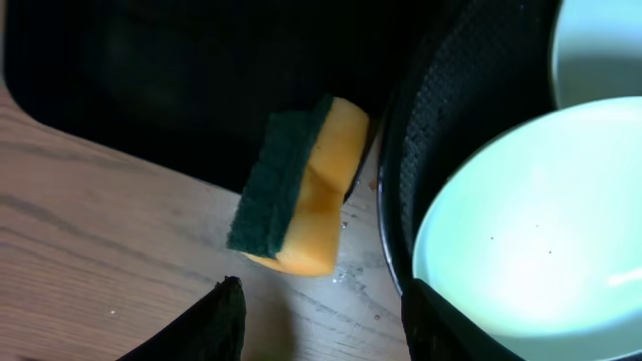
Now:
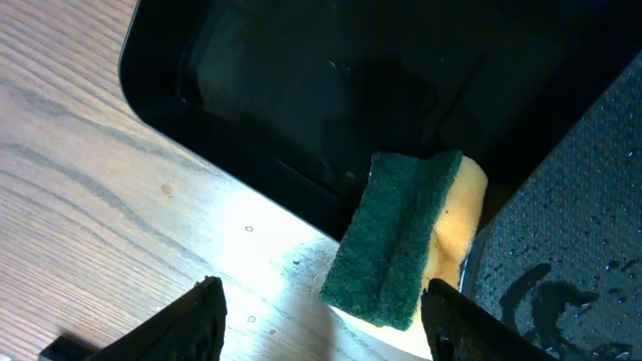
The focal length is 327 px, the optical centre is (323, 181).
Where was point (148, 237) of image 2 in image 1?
[85, 243]
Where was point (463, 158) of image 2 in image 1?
[335, 99]
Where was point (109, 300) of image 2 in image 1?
[62, 316]
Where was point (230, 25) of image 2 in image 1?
[111, 23]
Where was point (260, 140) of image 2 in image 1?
[166, 126]
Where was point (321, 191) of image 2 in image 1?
[233, 161]
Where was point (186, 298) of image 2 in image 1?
on the gripper
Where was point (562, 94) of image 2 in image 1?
[417, 28]
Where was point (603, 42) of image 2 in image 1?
out of view
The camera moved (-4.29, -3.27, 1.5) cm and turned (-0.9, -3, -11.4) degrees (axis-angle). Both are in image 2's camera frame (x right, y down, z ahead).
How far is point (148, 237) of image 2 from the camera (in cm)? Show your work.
Match in image 1: (85, 243)
Lens distortion: small
With the camera's turn undone = (85, 243) rotated by (0.9, 3, 11.4) degrees = (104, 191)
Shift in y = 191 - 237 = -46 px
Pixels from centre = 191 - 181 = 10 px
Depth = (focal length · move down - pixels from centre · move ahead) / shift = (327 · (-3.27) - 10 · 1.5) / (-46) = (-1069.29 - 15) / (-46) = -1084.29 / (-46) = 23.6 cm
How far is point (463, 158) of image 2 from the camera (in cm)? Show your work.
Match in image 1: (335, 99)
Lens distortion: small
With the camera's turn undone = (335, 99) rotated by (0.9, 3, 11.4) degrees = (369, 99)
Shift in x = 369 - 463 = -94 px
Pixels from centre = 369 - 323 = 46 px
Depth = (focal length · move right - pixels from centre · move ahead) / shift = (327 · (-4.29) - 46 · 1.5) / (-94) = (-1402.83 - 69) / (-94) = -1471.83 / (-94) = 15.7 cm
